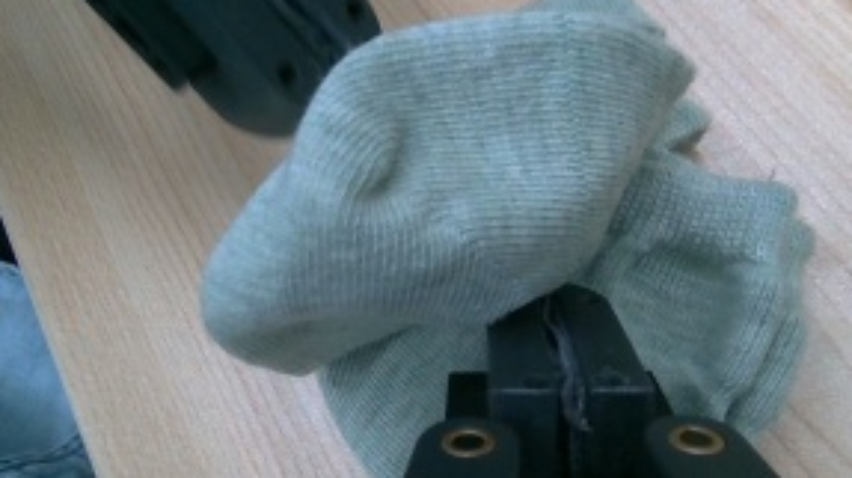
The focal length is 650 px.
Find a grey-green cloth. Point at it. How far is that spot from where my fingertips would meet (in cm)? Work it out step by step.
Where the fingertips would meet: at (537, 328), depth ≈ 11.2 cm
Grey-green cloth: at (488, 179), depth ≈ 7.1 cm
Forward = object depth - fingertip depth = 7.1 - 11.2 = -4.1 cm
Right of the fingertips ≈ -0.9 cm
Down from the fingertips ≈ -1.9 cm
Distance = sqrt(forward^2 + right^2 + down^2) = sqrt((-4.1)^2 + (-0.9)^2 + (-1.9)^2) = 4.6 cm
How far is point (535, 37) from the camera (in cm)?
6.5
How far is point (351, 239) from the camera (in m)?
0.073
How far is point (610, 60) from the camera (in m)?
0.067
